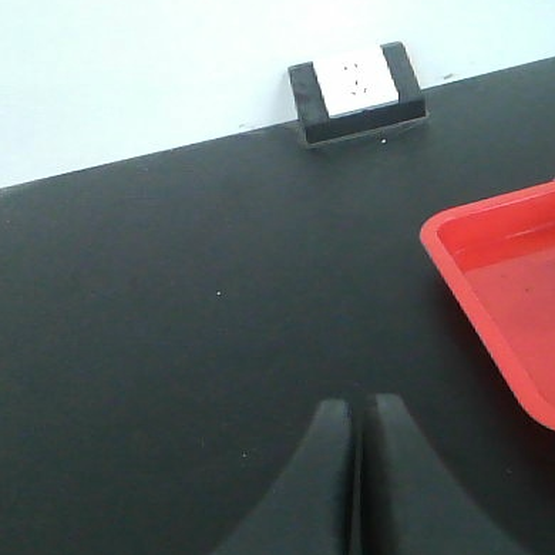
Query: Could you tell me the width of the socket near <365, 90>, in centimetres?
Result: 15 centimetres.
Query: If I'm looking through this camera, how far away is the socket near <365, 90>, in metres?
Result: 0.83 metres.
